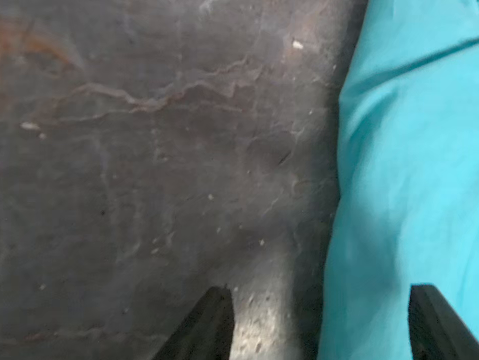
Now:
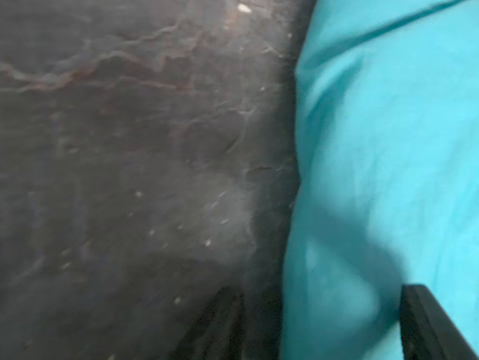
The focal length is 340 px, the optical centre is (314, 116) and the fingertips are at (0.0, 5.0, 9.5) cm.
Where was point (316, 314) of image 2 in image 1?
[353, 313]
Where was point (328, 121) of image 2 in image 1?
[366, 143]
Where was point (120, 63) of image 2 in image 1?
[201, 90]
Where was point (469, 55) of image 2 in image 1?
out of view
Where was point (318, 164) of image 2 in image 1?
[357, 179]
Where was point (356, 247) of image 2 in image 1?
[389, 255]
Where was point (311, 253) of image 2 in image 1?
[349, 259]
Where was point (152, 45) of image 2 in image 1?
[225, 76]
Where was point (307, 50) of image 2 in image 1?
[349, 81]
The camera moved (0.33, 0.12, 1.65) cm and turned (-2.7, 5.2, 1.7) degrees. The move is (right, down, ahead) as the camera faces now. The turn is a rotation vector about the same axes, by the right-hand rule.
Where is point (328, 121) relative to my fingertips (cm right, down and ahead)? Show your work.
Match in image 1: (366, 143)
Lens distortion: small
Without the rotation = (366, 143) rotated by (2.7, -5.2, -1.7) degrees = (335, 126)
Parallax in x = 335 - 328 = 7 px, too small to triangulate
Depth ≈ 9.4 cm
Right of the camera = (x - centre x) · depth / focal length = (328 - 314) · 9.4 / 340 = 0.4 cm
Down from the camera = (y - centre y) · depth / focal length = (121 - 116) · 9.4 / 340 = 0.1 cm
Offset = (right, down, depth) - fingertips = (0.4, 0.1, 9.4) - (0.0, 5.0, 9.5) = (0.4, -4.9, -0.1) cm
Would the fingertips close on that exact spot? no
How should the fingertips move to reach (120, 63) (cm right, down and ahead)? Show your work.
Match in image 1: (201, 90)
Lens distortion: small
Without the rotation = (201, 90) rotated by (2.7, -5.2, -1.7) degrees = (164, 77)
Parallax in x = 164 - 120 = 44 px
Pixels from centre = 164 - 314 = -150 px
Depth = (focal length · move right - pixels from centre · move ahead) / parallax = (340 · 0.33 - (-150) · 1.65) / 44 = (112.2 - (-247.5)) / 44 = 359.7 / 44 = 8.2 cm
Right of the camera = (x - centre x) · depth / focal length = (120 - 314) · 8.2 / 340 = -4.7 cm
Down from the camera = (y - centre y) · depth / focal length = (63 - 116) · 8.2 / 340 = -1.3 cm
Offset = (right, down, depth) - fingertips = (-4.7, -1.3, 8.2) - (0.0, 5.0, 9.5) = (-4.7, -6.3, -1.3) cm
Would the fingertips close on that exact spot? no
